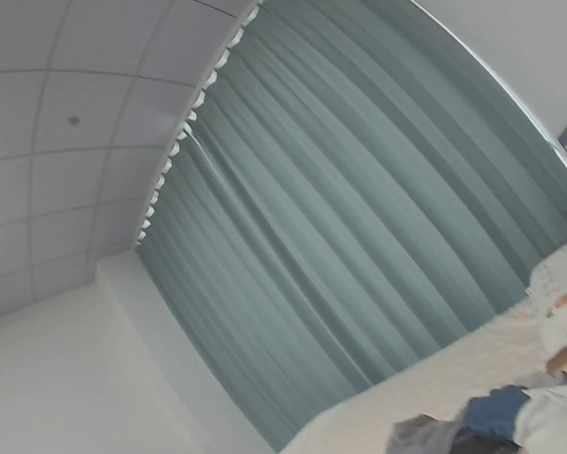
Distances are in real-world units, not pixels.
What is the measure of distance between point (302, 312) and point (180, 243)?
57.31 inches

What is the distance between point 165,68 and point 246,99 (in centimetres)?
64.4

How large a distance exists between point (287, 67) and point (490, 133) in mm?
1317

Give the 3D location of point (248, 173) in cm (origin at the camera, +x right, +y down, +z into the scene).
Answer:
(-25.4, -37.9, 231.2)

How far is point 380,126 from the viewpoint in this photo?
5.441 ft

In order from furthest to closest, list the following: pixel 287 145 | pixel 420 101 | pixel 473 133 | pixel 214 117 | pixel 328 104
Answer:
1. pixel 214 117
2. pixel 287 145
3. pixel 328 104
4. pixel 420 101
5. pixel 473 133

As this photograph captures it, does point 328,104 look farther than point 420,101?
Yes

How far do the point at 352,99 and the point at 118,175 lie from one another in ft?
6.723

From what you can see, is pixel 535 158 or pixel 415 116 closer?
pixel 535 158

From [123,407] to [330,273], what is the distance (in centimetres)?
246.2

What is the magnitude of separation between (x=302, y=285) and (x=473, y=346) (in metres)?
1.307

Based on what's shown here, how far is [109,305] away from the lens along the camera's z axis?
324.5 centimetres

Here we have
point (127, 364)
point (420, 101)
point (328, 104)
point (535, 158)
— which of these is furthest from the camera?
point (127, 364)

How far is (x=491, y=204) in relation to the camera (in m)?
1.304

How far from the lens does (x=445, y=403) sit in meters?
0.694

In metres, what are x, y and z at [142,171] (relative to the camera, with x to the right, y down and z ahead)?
(-1.284, -0.535, 2.890)

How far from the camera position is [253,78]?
2.210m

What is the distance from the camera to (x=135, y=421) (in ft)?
8.548

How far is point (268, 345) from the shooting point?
2.420 metres

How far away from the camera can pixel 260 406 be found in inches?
104.43

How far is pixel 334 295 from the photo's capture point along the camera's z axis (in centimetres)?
194.7

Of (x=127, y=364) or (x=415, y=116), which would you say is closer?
(x=415, y=116)

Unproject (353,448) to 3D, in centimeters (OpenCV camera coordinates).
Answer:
(20.5, 76.3, 87.4)
